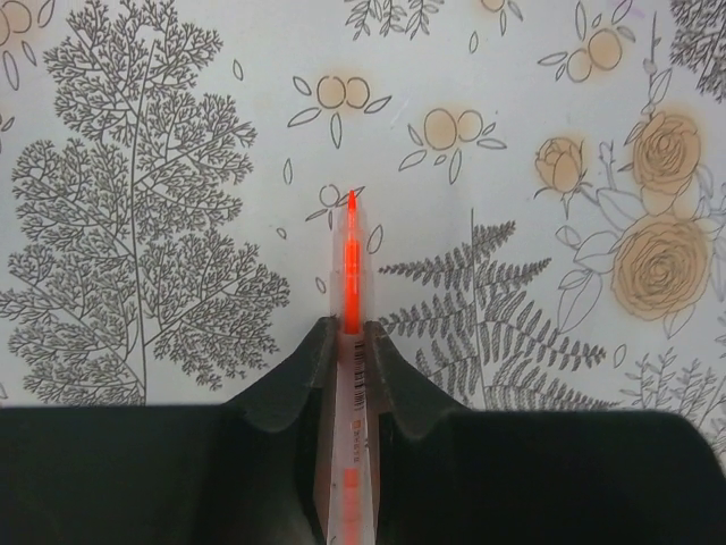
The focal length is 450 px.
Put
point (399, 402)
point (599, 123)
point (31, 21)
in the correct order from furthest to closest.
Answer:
point (599, 123)
point (31, 21)
point (399, 402)

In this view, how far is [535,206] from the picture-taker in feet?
0.502

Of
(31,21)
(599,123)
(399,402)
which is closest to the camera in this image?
(399,402)

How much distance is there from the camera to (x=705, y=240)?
0.164 metres

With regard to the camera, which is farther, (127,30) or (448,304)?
(448,304)

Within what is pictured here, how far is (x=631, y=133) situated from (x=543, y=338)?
3.06 inches

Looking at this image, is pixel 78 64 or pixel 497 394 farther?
pixel 497 394

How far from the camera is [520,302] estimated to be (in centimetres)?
16.0

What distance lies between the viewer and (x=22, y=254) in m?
0.136

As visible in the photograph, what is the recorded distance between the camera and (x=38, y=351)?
14.2cm

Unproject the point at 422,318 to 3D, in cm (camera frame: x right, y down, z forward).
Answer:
(2.4, 1.5, 15.6)

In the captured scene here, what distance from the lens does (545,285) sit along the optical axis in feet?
0.523

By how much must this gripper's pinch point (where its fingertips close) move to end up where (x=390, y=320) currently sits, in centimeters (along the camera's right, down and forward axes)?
(1.4, -0.3, 0.6)

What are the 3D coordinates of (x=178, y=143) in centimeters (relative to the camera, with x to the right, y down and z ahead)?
(-5.3, -4.0, 13.5)

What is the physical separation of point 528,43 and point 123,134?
0.425 ft

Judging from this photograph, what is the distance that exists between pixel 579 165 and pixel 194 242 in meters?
0.131

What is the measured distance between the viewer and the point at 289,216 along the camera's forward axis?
0.471 ft

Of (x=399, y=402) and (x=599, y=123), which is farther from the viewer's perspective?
(x=599, y=123)

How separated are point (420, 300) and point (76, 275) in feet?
0.367

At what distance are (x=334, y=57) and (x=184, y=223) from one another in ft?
0.227

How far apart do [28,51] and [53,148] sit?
2.7 cm

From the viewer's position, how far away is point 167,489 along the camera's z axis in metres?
0.030

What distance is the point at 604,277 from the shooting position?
6.37 inches

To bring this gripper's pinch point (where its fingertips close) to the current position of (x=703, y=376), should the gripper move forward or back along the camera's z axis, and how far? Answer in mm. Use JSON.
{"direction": "forward", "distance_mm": 27}

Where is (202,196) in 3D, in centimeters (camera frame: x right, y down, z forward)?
(-4.7, -2.5, 13.9)

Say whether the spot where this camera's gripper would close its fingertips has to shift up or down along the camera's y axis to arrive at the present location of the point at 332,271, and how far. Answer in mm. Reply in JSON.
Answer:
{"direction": "up", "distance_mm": 20}

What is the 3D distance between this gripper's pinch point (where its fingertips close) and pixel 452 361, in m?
0.041
